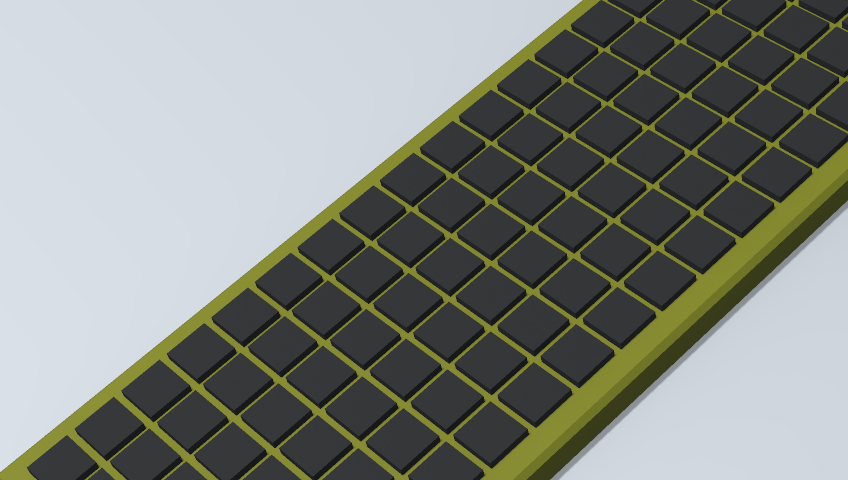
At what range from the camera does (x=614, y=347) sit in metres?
0.570

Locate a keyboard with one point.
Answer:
[503,263]

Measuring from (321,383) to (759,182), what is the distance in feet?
0.513

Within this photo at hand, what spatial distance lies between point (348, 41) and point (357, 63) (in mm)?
13

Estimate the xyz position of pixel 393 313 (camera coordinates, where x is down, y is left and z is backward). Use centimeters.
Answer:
(2.3, 1.0, -59.0)

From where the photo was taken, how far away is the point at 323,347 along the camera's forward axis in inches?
23.04

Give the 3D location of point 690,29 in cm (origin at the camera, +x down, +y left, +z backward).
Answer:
(-7.5, -9.4, -65.4)

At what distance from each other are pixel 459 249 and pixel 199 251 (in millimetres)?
100

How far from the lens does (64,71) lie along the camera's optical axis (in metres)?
0.719

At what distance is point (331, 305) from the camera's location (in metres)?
0.596

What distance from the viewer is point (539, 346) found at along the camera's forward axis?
571 mm

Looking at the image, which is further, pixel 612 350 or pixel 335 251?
pixel 335 251

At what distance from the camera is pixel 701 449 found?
0.557 meters

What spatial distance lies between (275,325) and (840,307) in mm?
180

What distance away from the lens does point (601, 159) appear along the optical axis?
61.8 centimetres

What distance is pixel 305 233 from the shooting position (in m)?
0.623

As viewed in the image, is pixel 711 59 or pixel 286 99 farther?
pixel 286 99

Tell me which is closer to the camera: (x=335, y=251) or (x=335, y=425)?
(x=335, y=425)
